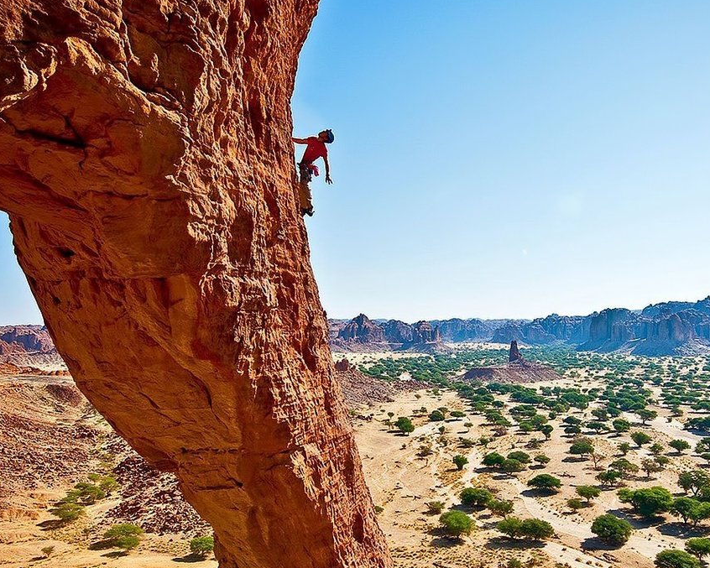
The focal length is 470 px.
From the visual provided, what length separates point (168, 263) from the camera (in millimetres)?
6372

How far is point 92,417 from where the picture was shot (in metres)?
79.0

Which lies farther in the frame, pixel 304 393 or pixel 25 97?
pixel 304 393

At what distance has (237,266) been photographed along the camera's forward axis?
724 centimetres

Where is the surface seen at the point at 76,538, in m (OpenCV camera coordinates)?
(-19.50, 18.39, 35.73)

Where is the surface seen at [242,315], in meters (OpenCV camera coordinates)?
(-1.59, 0.51, 7.26)

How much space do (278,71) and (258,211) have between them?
2526 millimetres

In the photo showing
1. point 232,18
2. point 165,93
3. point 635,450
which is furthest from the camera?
point 635,450

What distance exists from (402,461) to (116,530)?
3271 cm

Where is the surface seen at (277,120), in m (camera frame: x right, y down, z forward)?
(-1.19, -2.65, 8.38)

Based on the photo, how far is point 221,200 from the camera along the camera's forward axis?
677 centimetres

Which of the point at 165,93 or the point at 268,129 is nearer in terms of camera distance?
the point at 165,93

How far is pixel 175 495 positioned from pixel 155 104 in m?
46.8

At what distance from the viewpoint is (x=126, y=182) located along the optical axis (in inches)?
232

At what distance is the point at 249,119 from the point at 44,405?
255 feet

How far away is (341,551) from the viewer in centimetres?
851

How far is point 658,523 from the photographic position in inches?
1455

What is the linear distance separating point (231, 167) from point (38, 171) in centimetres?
212

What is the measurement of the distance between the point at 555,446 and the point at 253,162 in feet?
223

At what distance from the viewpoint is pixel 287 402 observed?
7.92 meters

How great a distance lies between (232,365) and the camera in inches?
284

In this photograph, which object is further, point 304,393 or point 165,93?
point 304,393

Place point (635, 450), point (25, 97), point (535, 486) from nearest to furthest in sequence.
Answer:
point (25, 97)
point (535, 486)
point (635, 450)
